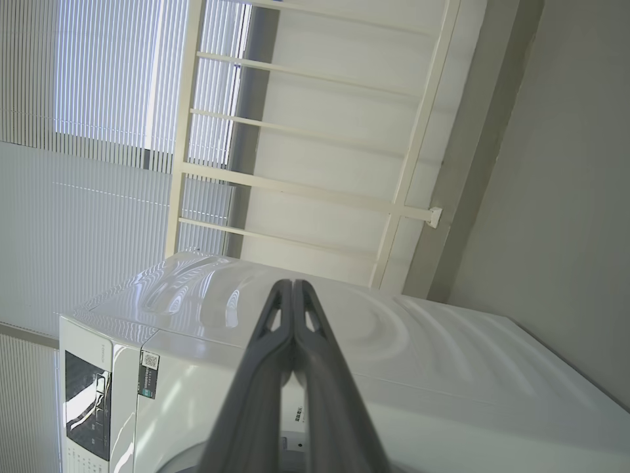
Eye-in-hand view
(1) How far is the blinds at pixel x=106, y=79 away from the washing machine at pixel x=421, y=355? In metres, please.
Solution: 1.372 m.
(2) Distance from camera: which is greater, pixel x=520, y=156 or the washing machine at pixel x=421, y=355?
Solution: Pixel x=520, y=156.
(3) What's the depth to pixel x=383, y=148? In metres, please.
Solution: 1.057 m.
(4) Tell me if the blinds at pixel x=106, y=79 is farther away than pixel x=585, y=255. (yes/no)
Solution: Yes.
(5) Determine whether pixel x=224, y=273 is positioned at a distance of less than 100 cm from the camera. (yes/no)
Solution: Yes.
